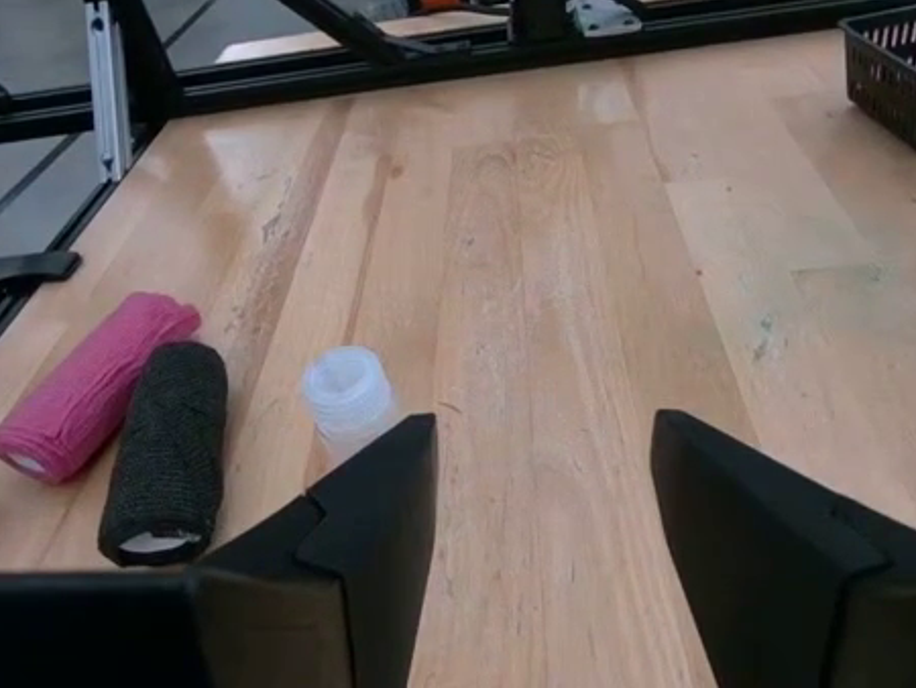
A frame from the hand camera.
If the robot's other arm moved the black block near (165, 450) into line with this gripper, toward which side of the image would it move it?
right

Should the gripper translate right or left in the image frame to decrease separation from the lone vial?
left

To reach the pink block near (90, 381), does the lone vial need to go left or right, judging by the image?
left

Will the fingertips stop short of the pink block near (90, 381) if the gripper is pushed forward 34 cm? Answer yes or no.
no

